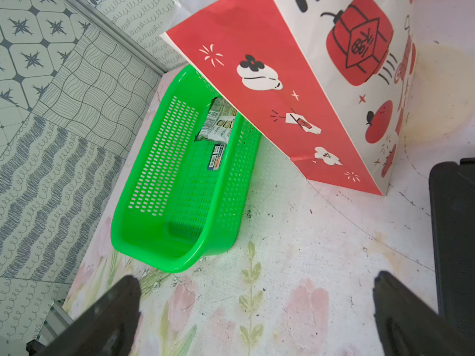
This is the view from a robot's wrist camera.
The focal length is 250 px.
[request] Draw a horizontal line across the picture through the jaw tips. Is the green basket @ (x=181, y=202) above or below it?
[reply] In the picture, the green basket @ (x=181, y=202) is above the jaw tips.
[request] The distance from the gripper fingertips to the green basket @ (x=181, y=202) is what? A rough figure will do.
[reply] About 0.45 meters from the green basket @ (x=181, y=202).
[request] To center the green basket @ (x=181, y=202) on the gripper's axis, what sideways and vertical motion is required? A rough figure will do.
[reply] It's 0.15 meters left and 0.24 meters down in the gripper's frame.
